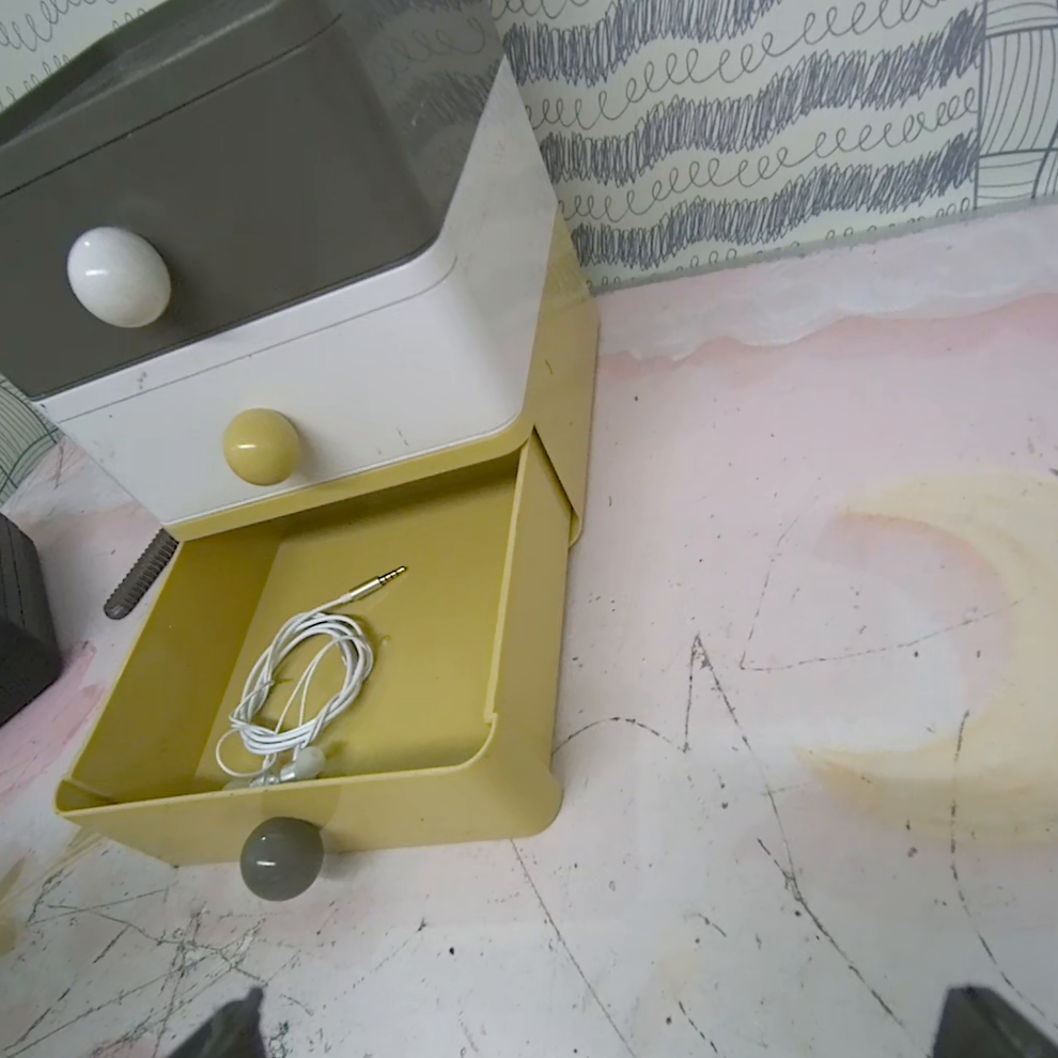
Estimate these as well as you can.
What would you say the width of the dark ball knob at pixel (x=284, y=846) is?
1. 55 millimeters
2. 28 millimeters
2. 28 millimeters
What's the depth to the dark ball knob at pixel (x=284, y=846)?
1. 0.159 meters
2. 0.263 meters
2. 0.263 meters
